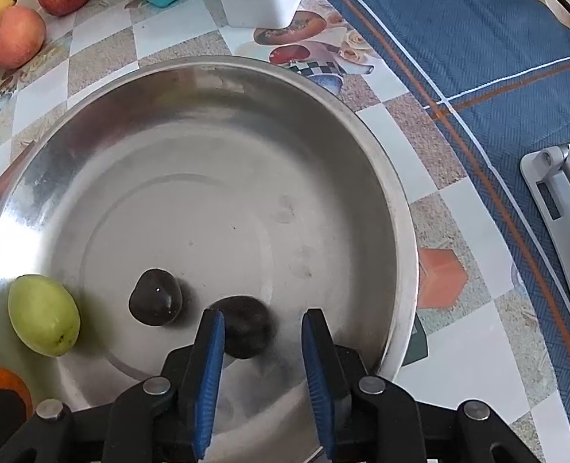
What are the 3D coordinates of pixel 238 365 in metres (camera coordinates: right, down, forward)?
(-0.021, 0.061, 0.152)

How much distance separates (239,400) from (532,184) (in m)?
0.188

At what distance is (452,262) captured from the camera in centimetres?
15.3

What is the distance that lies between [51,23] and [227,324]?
15.73 inches

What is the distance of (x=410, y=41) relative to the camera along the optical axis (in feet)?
0.663

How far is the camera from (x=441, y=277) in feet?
0.497

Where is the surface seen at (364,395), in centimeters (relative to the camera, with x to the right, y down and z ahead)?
(1.9, 3.9, 7.6)

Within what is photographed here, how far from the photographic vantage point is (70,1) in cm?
26.8

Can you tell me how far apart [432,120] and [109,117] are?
190mm

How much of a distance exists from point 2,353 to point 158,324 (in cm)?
10.2

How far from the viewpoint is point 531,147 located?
0.549ft

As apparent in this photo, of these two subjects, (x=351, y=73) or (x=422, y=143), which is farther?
(x=351, y=73)

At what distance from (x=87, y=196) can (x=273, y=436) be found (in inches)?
6.73

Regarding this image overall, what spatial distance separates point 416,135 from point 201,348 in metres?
0.152

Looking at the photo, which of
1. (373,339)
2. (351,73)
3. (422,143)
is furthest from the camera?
(351,73)

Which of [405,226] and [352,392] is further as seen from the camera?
[405,226]

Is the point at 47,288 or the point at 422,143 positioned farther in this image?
the point at 422,143

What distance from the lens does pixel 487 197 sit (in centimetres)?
16.1

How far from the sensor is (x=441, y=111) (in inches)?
7.13

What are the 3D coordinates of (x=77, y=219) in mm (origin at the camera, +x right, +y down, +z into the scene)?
(-126, -7, 188)

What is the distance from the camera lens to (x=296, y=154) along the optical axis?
0.575 feet

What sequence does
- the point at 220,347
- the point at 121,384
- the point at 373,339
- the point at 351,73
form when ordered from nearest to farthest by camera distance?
the point at 220,347 < the point at 373,339 < the point at 121,384 < the point at 351,73

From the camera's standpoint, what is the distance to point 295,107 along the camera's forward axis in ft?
0.545
